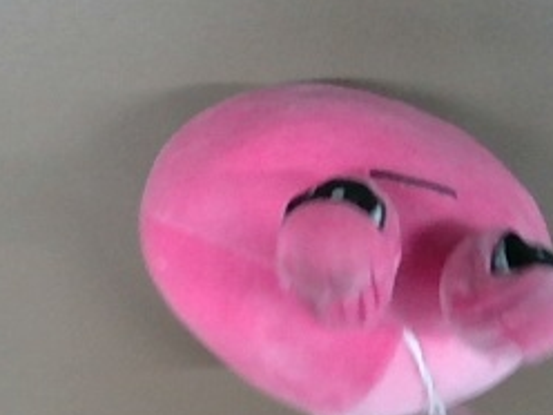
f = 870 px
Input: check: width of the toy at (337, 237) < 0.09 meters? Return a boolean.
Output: False
